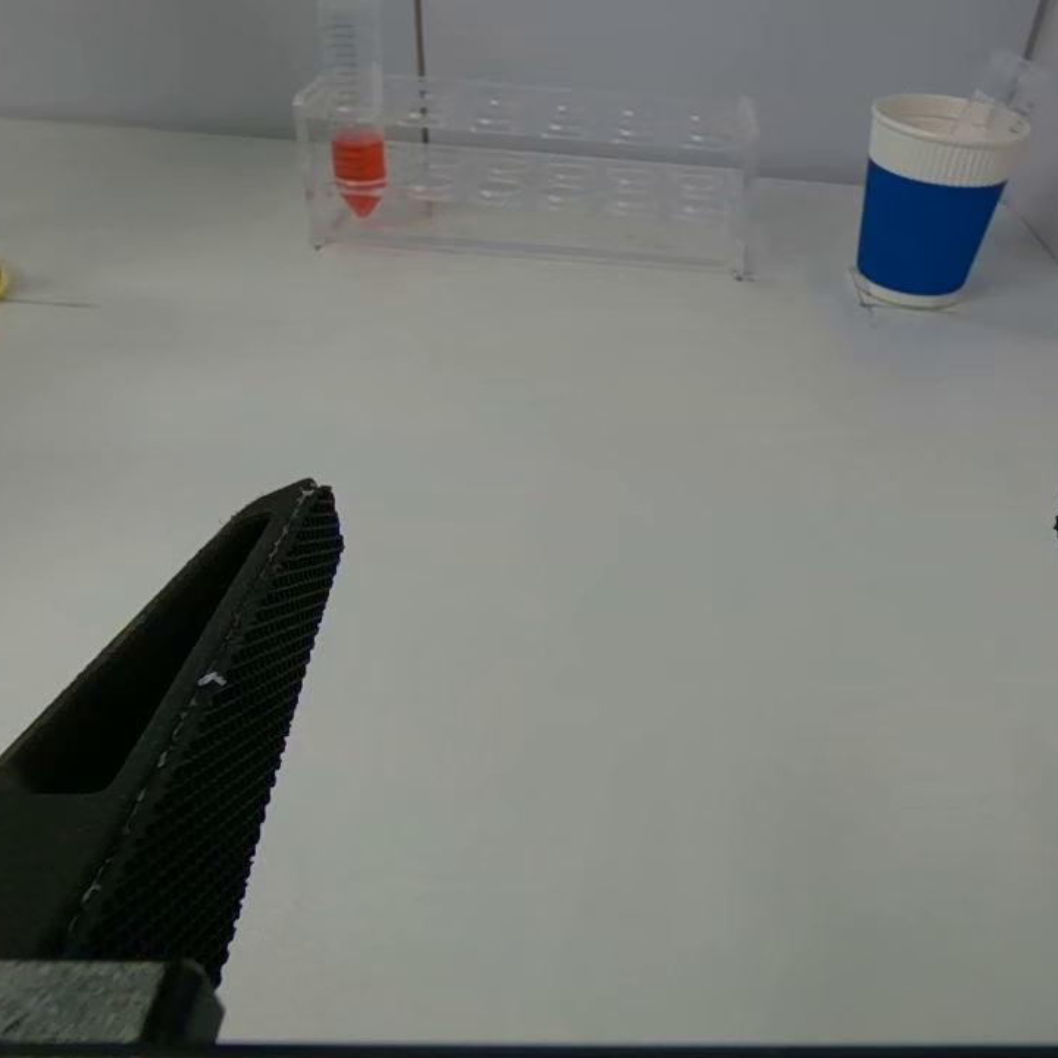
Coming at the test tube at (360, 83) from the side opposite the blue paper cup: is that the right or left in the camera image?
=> left
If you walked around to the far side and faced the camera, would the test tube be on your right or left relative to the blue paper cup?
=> right
